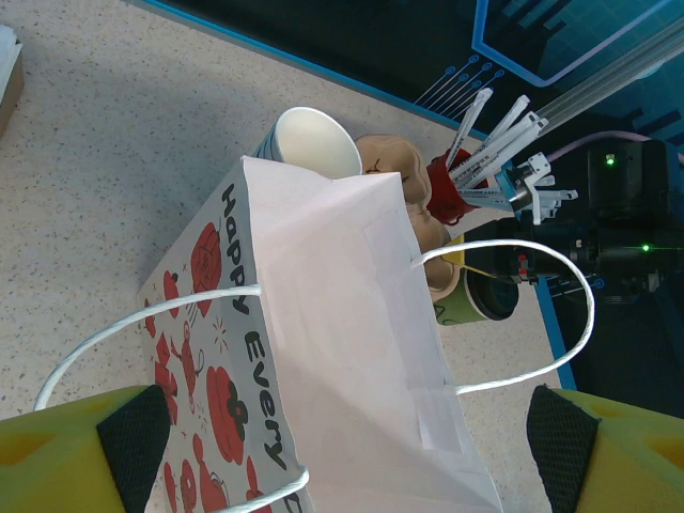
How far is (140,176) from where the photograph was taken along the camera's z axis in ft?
1.46

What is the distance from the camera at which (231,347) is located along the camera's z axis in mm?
211

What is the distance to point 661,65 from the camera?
0.73 meters

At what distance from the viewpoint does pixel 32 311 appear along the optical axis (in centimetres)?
35.3

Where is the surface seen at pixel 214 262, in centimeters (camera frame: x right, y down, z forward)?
(-6.9, 0.4, 22.5)

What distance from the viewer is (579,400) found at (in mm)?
81

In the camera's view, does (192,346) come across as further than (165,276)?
No

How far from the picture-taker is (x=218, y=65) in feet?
1.84

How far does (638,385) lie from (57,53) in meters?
0.97

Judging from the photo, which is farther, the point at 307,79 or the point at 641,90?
the point at 641,90

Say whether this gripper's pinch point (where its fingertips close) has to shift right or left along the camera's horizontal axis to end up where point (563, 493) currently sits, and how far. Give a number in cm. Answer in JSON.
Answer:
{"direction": "right", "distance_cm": 4.2}

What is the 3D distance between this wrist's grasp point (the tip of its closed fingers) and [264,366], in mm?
97

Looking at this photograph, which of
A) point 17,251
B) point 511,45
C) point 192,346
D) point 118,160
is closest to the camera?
point 192,346

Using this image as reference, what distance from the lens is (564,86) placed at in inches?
32.08

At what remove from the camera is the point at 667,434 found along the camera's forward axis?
6.9cm

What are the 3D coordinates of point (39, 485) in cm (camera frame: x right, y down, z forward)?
(-4.2, 3.1, 5.6)

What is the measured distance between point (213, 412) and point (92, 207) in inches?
11.00

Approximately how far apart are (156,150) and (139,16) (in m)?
0.19

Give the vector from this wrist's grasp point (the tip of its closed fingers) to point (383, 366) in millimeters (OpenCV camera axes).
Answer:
(24, 32, 157)

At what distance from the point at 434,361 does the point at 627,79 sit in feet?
2.64

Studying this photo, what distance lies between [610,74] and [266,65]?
0.64 m

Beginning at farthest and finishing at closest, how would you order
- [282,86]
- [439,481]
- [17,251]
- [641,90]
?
[641,90], [282,86], [17,251], [439,481]

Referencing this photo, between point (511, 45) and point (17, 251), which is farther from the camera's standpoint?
point (511, 45)

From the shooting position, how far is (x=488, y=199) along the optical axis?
1.923ft

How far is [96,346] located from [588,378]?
814 mm

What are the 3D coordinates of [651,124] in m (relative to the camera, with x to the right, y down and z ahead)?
(0.555, -0.235, 0.737)

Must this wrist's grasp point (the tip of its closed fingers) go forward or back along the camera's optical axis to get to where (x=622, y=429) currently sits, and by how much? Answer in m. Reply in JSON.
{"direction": "back", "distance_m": 0.024}
